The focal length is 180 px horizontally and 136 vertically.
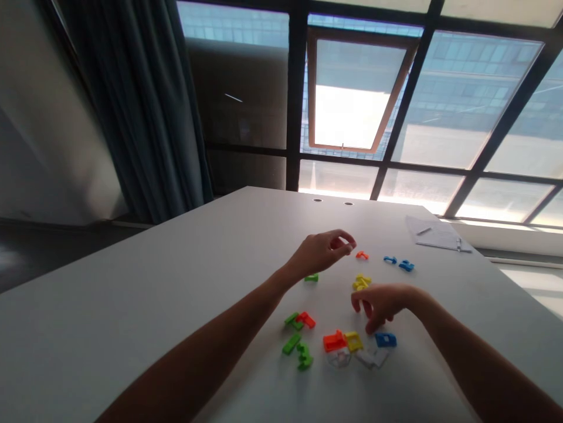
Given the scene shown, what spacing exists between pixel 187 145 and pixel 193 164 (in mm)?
193

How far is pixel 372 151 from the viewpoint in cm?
180.4

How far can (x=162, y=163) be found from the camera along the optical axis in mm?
1740

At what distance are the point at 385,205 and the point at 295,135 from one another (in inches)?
43.66

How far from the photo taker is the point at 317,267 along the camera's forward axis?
293 millimetres

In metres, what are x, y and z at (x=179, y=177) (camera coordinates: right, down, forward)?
(-0.819, -0.379, 1.841)

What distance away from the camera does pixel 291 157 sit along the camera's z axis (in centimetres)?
167.6

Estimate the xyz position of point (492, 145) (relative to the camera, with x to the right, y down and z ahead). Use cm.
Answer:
(170.3, -72.8, 110.5)

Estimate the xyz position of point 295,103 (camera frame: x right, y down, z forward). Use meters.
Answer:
(0.110, -1.068, 1.387)

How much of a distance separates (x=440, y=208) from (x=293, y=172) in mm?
1592

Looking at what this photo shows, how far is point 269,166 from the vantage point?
71.04 inches

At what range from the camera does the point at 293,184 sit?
1.788m

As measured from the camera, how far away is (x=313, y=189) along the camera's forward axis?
1807 mm

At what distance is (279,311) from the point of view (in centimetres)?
40.8

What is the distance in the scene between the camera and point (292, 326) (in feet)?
1.201

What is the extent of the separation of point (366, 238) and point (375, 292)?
0.416 metres
